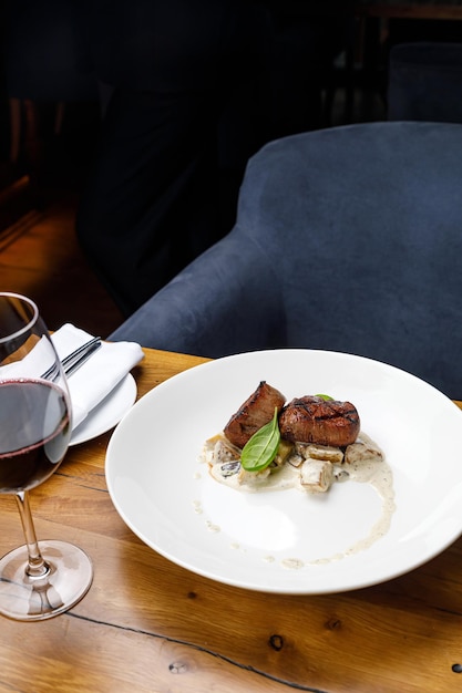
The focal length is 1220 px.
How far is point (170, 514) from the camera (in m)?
0.91
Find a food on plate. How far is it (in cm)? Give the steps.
Location: (290, 443)
Opposite edges: (204, 445), (375, 443)
Apparent span = √((375 − 204)² + (445 − 443)²) = 171 px
Real span ≈ 13.3 cm
Distance = focal length × real span ÷ apparent span = 1220 × 13.3 ÷ 171 = 94.9 cm
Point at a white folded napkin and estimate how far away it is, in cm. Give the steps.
Location: (94, 369)
Opposite edges: (75, 427), (103, 342)
Apparent span = √((103 − 75)² + (427 − 342)²) = 89 px
Real span ≈ 7.9 cm
Distance = focal length × real span ÷ apparent span = 1220 × 7.9 ÷ 89 = 108.3 cm
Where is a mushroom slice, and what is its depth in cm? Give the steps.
Location: (320, 452)
Opposite edges: (295, 447), (342, 456)
Apparent span = √((342 − 295)² + (456 − 447)²) = 48 px
Real span ≈ 3.8 cm
Distance = focal length × real span ÷ apparent span = 1220 × 3.8 ÷ 48 = 96.6 cm
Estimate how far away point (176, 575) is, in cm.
89.7
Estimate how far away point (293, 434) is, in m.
0.95
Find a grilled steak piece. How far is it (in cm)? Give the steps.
Location: (319, 422)
Opposite edges: (279, 419), (359, 425)
Apparent span = √((359 − 279)² + (425 − 419)²) = 80 px
Real span ≈ 6.2 cm
Distance = focal length × real span ÷ apparent span = 1220 × 6.2 ÷ 80 = 94.5 cm
